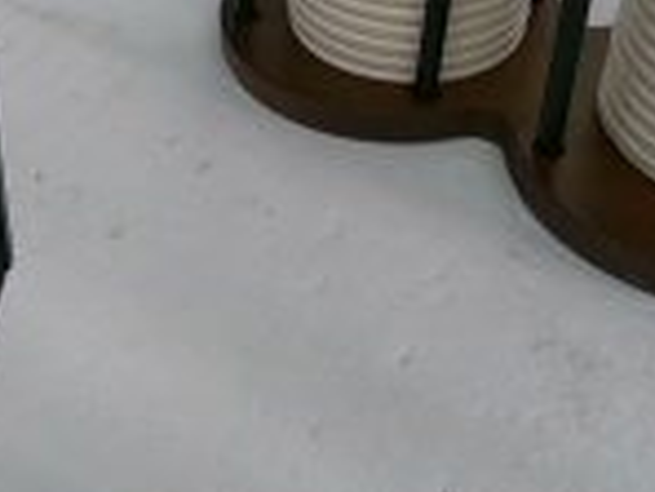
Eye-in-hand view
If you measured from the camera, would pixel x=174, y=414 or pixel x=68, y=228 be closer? pixel x=174, y=414
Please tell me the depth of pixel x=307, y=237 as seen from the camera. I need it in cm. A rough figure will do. 24 centimeters
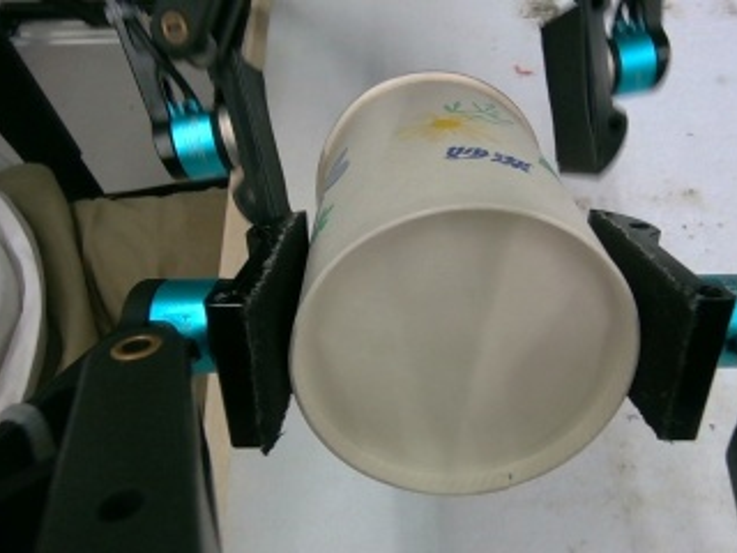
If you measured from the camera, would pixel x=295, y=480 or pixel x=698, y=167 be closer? pixel x=295, y=480
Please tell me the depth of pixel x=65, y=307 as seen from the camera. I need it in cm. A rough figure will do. 31 centimeters
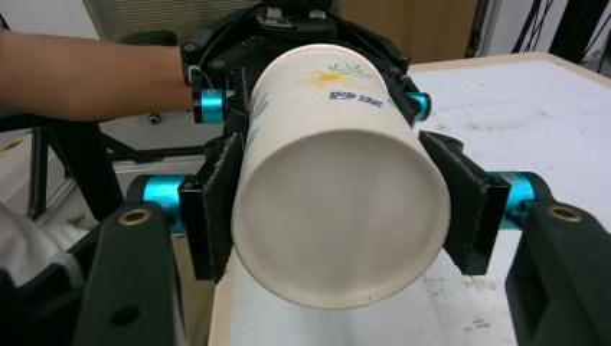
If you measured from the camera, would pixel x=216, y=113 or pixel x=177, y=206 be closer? pixel x=177, y=206
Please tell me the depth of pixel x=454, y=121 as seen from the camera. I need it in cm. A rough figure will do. 39 centimeters
